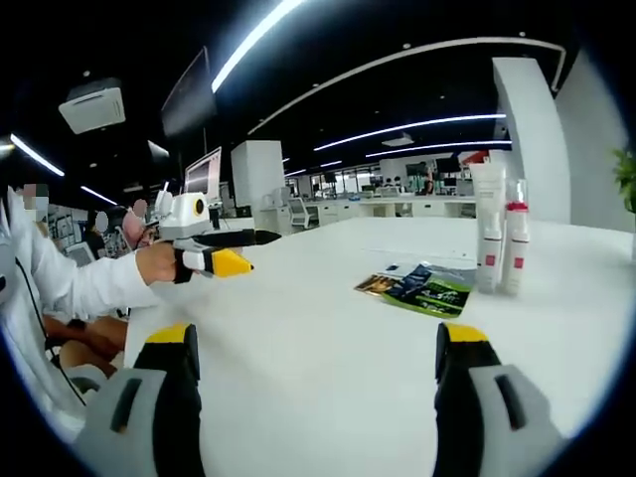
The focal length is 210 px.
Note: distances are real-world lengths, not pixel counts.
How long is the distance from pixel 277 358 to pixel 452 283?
0.273m

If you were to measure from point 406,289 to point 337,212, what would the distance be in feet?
9.139

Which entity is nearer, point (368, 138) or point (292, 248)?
point (292, 248)

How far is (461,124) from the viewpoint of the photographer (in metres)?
3.409

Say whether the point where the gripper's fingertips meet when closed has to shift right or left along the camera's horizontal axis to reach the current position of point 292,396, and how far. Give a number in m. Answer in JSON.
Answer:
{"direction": "left", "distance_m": 0.032}

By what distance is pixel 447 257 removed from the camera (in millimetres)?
388

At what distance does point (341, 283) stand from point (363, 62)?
9.808 feet

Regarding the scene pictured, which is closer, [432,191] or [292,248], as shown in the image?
[292,248]

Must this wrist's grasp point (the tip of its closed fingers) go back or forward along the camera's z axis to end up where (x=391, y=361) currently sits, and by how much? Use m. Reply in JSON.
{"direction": "forward", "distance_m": 0.036}

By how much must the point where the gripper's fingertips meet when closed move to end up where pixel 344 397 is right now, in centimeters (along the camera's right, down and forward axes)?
(1.1, 7.6, 0.5)

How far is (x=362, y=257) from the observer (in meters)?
0.479

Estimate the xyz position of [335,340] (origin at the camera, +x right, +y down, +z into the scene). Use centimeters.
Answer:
(2.0, 11.6, 21.0)

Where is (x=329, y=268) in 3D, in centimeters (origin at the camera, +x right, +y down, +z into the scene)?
(2.6, 7.0, 43.8)

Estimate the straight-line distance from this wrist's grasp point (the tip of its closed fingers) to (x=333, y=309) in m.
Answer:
0.158

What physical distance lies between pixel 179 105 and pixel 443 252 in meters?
1.190

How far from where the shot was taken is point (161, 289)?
15.22 inches

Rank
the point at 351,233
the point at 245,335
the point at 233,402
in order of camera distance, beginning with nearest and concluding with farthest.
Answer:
the point at 233,402
the point at 245,335
the point at 351,233

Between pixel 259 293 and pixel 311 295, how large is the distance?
0.097m

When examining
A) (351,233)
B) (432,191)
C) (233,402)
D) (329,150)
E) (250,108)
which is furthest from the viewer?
(329,150)

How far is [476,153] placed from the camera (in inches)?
145.70

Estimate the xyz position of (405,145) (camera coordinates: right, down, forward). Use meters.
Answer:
(2.206, -2.247, 4.533)

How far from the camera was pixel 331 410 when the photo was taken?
12.0cm

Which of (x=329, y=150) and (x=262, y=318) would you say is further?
(x=329, y=150)

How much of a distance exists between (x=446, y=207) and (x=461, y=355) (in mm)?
2428

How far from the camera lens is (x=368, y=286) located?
0.330 metres

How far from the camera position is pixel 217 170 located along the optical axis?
770 mm

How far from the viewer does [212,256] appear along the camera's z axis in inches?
8.42
